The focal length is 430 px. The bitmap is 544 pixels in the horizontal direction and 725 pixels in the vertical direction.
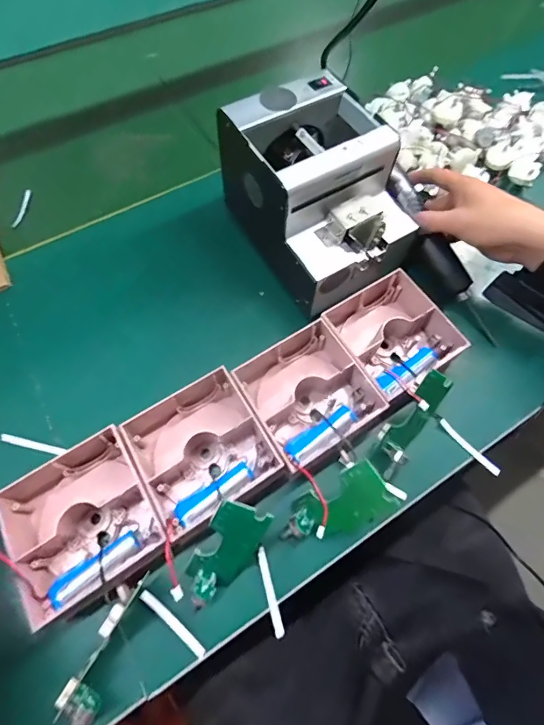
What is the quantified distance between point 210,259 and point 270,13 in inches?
23.14

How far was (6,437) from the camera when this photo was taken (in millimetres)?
404

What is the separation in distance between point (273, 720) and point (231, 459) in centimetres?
24.0

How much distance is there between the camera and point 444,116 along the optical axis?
1.657 ft

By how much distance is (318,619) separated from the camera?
0.472m

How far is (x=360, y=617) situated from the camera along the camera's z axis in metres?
0.486

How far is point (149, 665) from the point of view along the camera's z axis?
356 mm

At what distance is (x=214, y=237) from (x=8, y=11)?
590 mm

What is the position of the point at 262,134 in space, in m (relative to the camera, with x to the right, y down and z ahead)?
(-0.009, -0.227, 0.388)

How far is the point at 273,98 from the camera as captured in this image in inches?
14.41

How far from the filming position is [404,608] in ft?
1.602

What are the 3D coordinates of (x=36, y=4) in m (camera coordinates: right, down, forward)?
(-0.398, -0.607, 0.629)

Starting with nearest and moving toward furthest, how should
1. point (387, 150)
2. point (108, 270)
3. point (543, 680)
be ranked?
point (543, 680) → point (387, 150) → point (108, 270)

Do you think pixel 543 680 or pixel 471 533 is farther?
pixel 471 533

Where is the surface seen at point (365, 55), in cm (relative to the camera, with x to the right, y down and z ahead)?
(21.6, -71.3, 88.6)

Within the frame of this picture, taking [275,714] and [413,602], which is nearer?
[275,714]

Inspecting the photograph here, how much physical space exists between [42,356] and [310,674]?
40.0 centimetres

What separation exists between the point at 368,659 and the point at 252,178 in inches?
18.56

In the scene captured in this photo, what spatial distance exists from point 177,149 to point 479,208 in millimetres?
364

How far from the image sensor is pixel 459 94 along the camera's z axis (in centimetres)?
50.3

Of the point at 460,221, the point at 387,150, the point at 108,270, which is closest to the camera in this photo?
the point at 387,150

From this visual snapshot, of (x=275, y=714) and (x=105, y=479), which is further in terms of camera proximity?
(x=275, y=714)

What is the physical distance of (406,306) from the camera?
1.477ft
